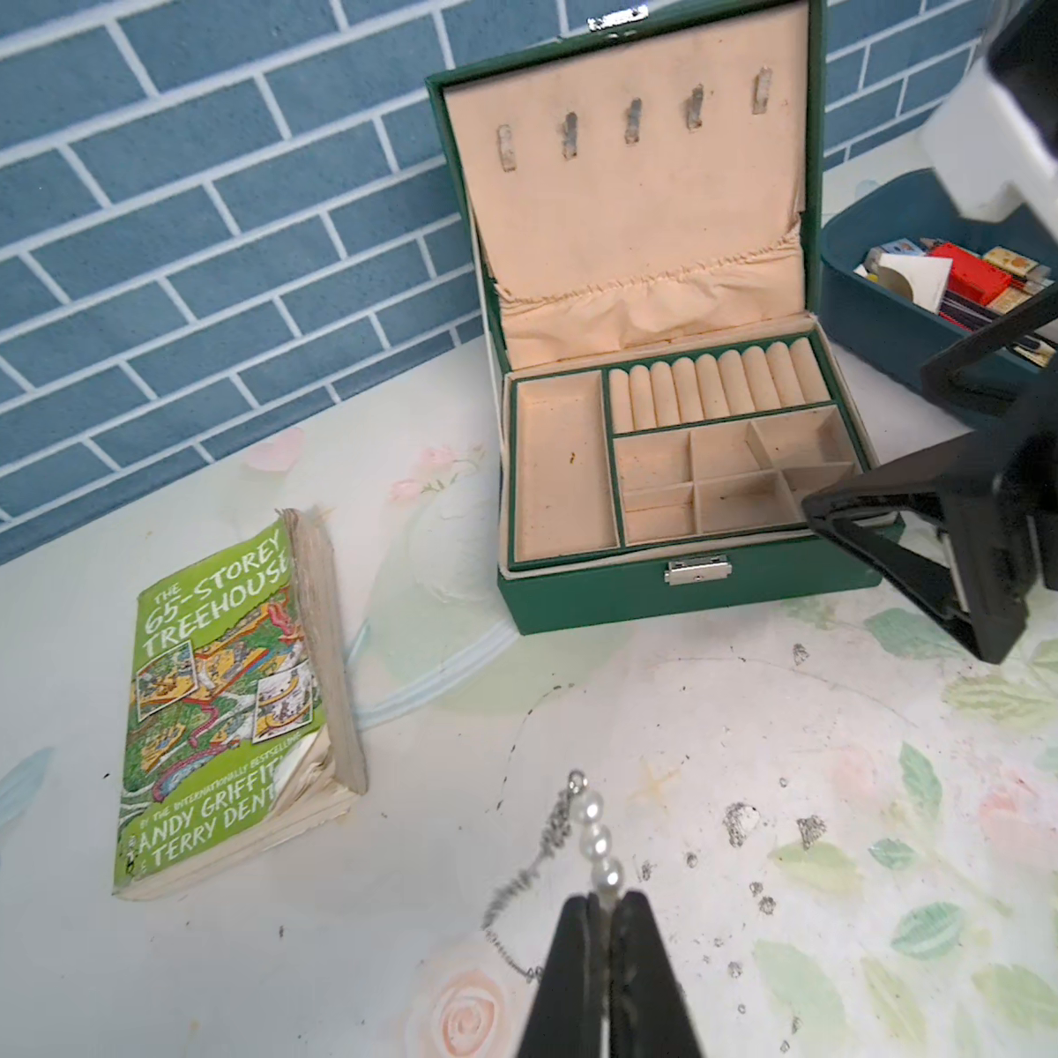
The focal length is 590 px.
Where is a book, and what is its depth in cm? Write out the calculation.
Location: (218, 714)
Edge pixels: (127, 718), (347, 683)
Size in pixels = √((347 − 127)² + (718 − 683)²) = 223 px
Actual size ≈ 13.7 cm
Depth = focal length × actual size / size in pixels = 590 × 13.7 / 223 = 36.2 cm
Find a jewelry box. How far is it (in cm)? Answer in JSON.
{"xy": [602, 600], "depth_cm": 36.2}
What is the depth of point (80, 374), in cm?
44.8
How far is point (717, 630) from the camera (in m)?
0.37
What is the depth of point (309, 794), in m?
0.31
